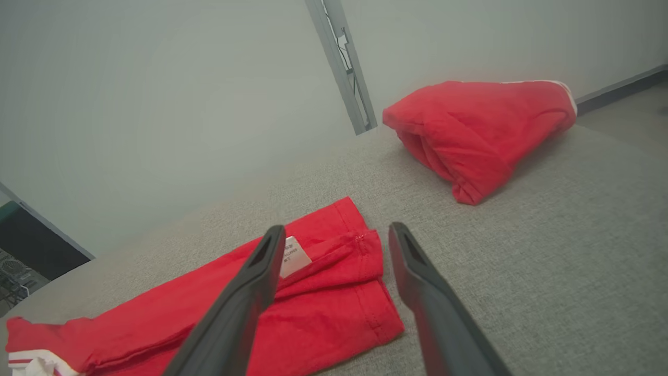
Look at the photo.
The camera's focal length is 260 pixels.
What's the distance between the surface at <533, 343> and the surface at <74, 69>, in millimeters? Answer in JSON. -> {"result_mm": 915}
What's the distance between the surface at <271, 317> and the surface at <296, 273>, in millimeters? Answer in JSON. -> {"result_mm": 39}
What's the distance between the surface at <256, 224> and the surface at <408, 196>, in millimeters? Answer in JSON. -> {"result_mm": 195}
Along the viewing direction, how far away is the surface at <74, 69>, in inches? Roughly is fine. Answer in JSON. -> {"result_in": 22}
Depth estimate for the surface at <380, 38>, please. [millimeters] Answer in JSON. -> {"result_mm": 622}
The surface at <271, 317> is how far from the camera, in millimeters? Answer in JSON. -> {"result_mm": 197}
